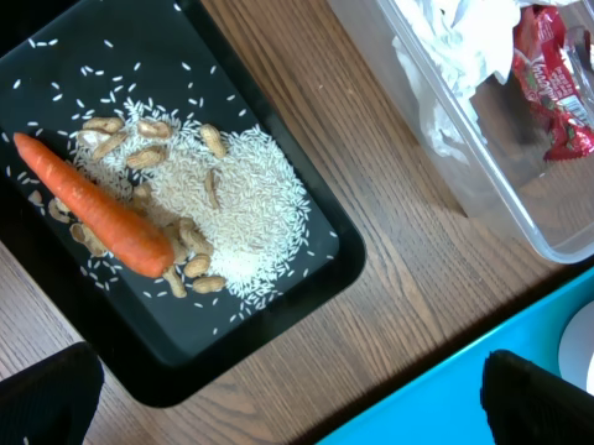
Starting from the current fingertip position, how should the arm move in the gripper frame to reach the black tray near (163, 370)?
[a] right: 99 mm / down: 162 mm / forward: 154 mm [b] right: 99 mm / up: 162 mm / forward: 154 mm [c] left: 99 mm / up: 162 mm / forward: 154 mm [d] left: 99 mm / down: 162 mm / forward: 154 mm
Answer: d
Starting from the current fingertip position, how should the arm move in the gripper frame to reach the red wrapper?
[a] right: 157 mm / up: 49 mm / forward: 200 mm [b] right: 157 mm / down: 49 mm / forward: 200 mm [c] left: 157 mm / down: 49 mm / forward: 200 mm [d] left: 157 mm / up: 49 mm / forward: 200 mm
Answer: a
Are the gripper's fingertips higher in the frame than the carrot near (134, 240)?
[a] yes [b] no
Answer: b
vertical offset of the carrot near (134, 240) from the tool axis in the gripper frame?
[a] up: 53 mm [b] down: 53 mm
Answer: b
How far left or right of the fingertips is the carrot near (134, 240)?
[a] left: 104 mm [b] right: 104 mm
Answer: a
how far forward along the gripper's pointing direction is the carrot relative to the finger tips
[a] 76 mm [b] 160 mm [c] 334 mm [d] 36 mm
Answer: b
